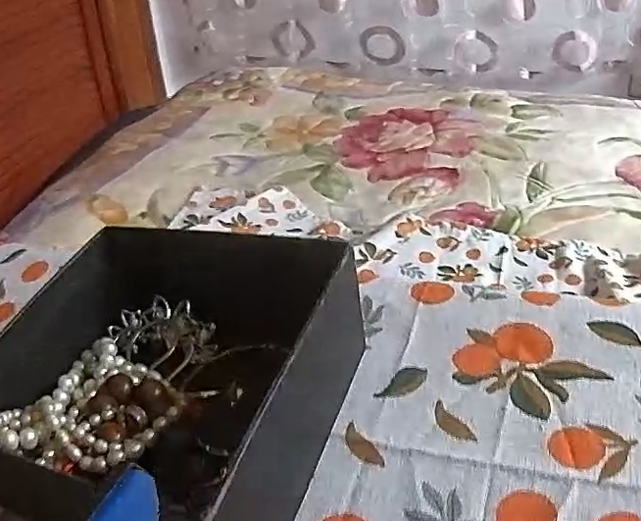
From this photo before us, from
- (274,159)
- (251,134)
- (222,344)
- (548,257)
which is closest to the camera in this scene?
(222,344)

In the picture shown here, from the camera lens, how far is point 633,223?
2.574 feet

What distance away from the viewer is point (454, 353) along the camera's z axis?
0.26m

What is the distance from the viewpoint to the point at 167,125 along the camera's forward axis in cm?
120.6

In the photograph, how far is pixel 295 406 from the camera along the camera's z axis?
0.19m

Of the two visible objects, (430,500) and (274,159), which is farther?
(274,159)

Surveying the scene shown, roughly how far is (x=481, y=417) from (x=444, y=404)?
16 mm

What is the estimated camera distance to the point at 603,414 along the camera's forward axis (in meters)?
0.21

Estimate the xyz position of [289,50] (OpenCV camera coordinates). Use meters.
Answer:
(-0.127, -0.770, 2.133)

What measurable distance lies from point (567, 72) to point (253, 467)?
1999mm

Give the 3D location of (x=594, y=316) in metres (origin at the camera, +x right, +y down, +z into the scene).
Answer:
(0.126, 0.025, 0.259)

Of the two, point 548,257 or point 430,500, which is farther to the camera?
point 548,257

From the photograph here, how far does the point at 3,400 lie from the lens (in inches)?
8.54

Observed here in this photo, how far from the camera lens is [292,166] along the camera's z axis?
3.480ft

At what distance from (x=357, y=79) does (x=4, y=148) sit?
2.606ft

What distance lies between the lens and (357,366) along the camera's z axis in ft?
0.84

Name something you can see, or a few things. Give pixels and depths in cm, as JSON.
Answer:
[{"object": "box", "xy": [286, 426], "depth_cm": 18.4}]

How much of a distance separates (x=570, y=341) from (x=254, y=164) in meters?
0.90
